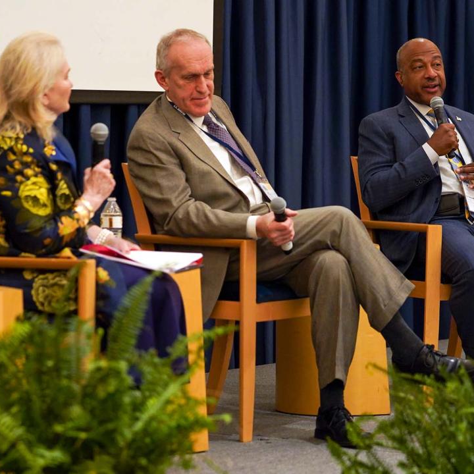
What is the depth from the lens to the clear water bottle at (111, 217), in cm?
698.4
